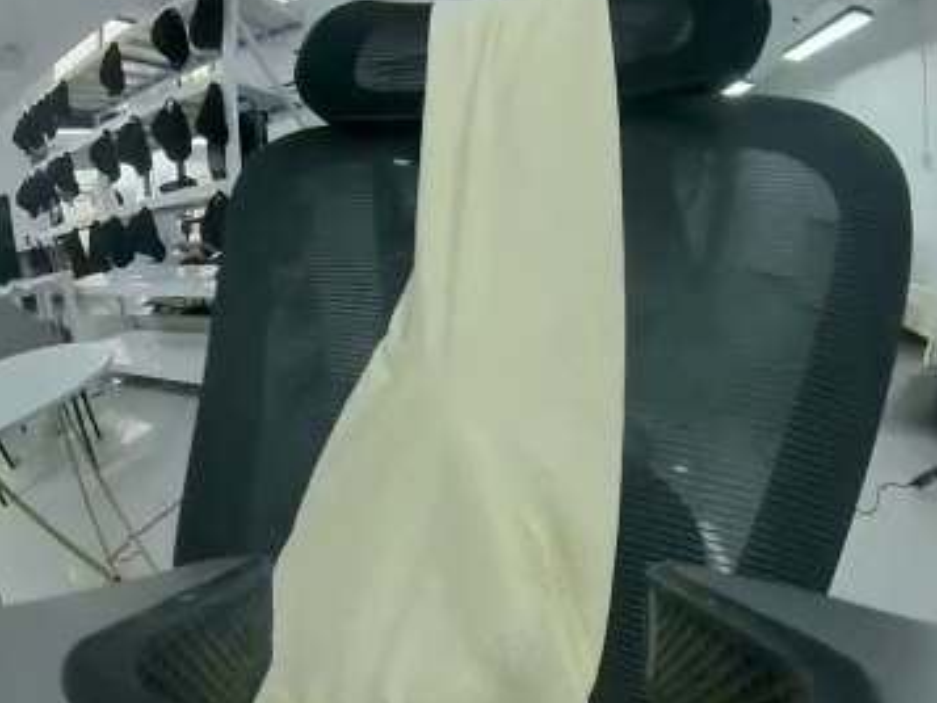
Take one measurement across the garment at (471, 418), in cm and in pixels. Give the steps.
True size ≈ 15.1 cm
Edges: (346, 401), (619, 440)
Size in pixels = √((619 − 346)² + (440 − 401)²) = 276 px
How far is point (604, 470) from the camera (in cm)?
17.8
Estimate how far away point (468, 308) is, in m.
0.199
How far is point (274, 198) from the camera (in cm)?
31.7
